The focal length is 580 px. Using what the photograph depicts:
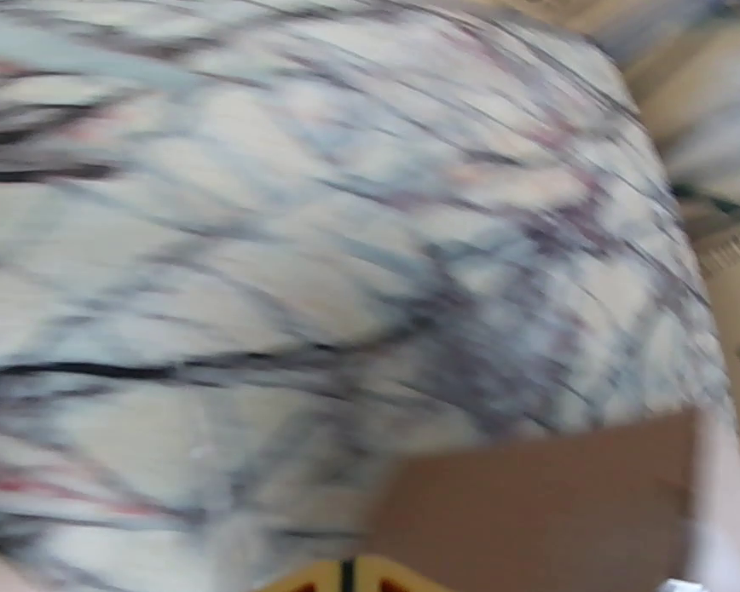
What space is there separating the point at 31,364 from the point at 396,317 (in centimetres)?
18.4

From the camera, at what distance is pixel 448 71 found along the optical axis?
395 millimetres

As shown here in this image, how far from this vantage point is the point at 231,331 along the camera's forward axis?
0.815ft

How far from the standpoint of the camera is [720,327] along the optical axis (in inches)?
24.30

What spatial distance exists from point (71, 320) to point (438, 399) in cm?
19.2

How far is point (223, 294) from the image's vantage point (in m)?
0.251

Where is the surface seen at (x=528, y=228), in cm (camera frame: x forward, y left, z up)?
(39.5, -11.3, 4.8)

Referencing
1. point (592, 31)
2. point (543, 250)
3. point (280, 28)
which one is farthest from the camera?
point (592, 31)

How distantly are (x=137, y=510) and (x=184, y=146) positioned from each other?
16.9 centimetres

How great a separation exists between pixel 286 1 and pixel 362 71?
0.224ft

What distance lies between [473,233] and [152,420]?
0.745ft

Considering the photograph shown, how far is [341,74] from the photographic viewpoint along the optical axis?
0.332m

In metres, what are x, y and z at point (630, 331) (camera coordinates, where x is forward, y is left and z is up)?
(0.446, -0.221, -0.030)

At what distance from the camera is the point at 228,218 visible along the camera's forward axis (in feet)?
0.860

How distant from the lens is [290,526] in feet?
0.783

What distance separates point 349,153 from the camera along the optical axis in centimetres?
31.7

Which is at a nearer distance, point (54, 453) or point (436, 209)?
point (54, 453)

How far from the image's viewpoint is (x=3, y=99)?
0.686ft

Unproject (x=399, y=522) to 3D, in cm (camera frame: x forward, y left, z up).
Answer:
(23.9, -1.4, -10.0)

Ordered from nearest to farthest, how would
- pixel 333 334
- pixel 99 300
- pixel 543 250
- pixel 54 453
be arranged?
pixel 54 453
pixel 99 300
pixel 333 334
pixel 543 250

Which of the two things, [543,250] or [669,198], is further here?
[669,198]

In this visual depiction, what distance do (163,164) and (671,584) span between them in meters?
0.260

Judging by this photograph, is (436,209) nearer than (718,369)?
Yes
